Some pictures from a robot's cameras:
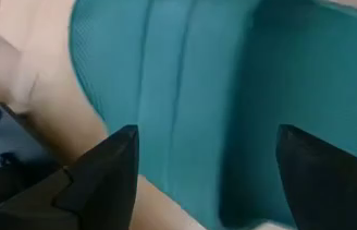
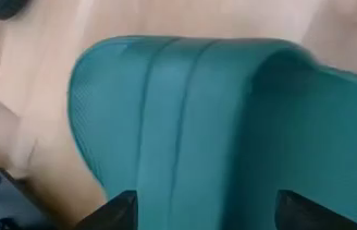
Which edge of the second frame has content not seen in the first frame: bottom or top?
Top
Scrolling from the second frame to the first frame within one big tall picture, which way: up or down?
Down
